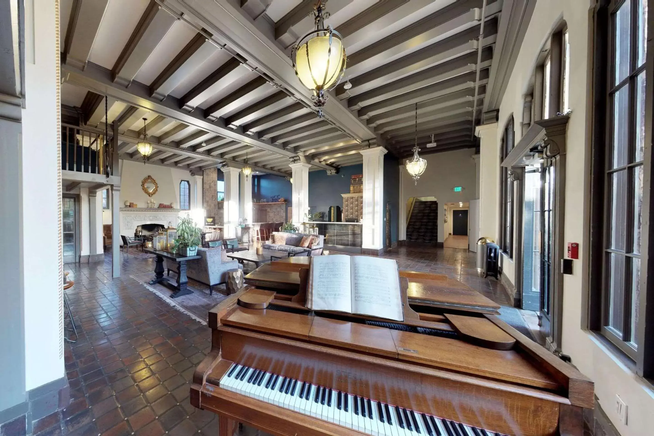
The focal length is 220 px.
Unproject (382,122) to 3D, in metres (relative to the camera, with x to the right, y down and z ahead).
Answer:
(1.56, -2.68, 6.25)

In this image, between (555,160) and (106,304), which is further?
(106,304)

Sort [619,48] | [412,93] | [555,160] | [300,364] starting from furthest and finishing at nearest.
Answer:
1. [412,93]
2. [555,160]
3. [619,48]
4. [300,364]

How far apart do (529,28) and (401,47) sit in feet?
4.92

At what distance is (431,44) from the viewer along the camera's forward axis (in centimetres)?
344

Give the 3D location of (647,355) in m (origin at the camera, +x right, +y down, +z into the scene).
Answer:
(1.53, 0.66, 1.06)

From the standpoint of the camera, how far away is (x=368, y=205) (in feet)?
24.4

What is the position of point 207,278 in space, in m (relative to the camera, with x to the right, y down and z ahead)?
(-2.10, 1.06, 3.91)

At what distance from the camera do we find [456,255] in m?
7.25

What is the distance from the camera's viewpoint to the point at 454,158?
870cm

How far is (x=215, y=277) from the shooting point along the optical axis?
155 inches

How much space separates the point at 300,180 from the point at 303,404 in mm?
8676

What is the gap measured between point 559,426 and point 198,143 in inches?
374

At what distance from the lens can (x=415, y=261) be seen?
630cm

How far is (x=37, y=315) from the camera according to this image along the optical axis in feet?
4.85

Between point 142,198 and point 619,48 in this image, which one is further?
point 142,198

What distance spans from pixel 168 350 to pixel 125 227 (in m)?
9.46

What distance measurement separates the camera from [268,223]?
1205 centimetres

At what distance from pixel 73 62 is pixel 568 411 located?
603cm

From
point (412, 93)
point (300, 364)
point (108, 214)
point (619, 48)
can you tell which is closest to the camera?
point (300, 364)

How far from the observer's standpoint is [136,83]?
165 inches

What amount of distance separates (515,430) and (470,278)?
183 inches

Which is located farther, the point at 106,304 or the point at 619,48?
the point at 106,304
